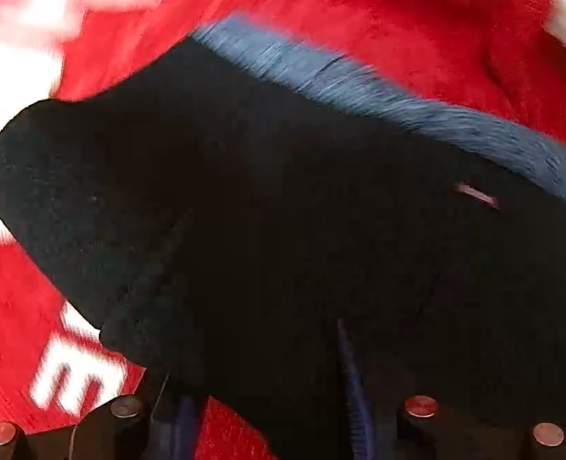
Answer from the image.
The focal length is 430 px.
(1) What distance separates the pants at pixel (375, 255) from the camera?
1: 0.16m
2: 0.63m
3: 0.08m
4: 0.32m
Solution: 1
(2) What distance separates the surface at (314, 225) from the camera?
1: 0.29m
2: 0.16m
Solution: 2
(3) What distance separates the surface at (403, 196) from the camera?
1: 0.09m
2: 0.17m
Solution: 2
